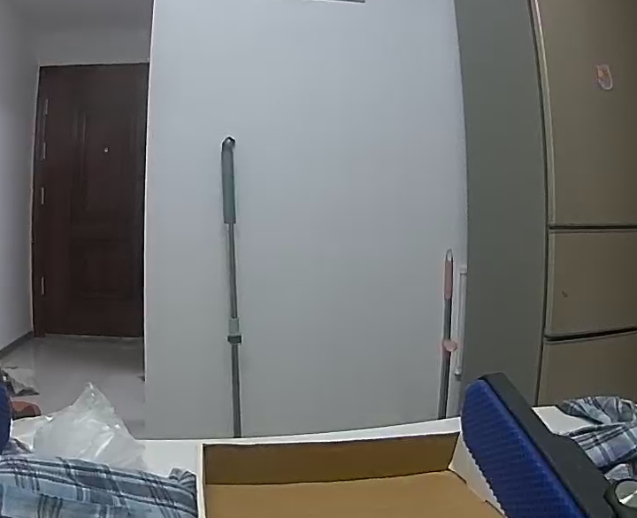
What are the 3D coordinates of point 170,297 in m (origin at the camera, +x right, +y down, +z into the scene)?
(-0.409, 0.111, 1.474)

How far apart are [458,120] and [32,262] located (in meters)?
3.476

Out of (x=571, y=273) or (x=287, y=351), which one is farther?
(x=287, y=351)

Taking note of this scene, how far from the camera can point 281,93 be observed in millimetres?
1508

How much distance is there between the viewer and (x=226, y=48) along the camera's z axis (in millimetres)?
1471

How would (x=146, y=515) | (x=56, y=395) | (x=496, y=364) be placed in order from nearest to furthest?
(x=146, y=515) < (x=496, y=364) < (x=56, y=395)

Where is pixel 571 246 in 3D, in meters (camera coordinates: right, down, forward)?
(0.587, -0.019, 1.159)

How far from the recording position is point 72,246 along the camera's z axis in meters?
3.872

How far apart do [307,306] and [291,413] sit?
12.56 inches

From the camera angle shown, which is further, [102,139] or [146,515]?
[102,139]

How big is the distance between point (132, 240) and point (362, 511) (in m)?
3.823

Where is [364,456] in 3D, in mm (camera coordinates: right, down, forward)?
(44, 173, 457)

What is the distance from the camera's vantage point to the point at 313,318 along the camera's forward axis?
155.3cm

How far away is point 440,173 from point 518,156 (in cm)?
34.6

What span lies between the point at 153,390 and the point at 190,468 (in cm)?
105.7

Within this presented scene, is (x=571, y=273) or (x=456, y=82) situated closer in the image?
(x=571, y=273)

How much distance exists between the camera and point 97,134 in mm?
3854

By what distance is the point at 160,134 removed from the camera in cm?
145.0

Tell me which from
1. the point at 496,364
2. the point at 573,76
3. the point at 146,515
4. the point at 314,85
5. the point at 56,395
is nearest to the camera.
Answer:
the point at 146,515

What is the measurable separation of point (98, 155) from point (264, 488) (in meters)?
3.926

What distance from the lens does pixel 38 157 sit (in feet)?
12.407

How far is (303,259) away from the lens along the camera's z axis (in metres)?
1.541

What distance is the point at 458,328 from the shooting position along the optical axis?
5.372 feet
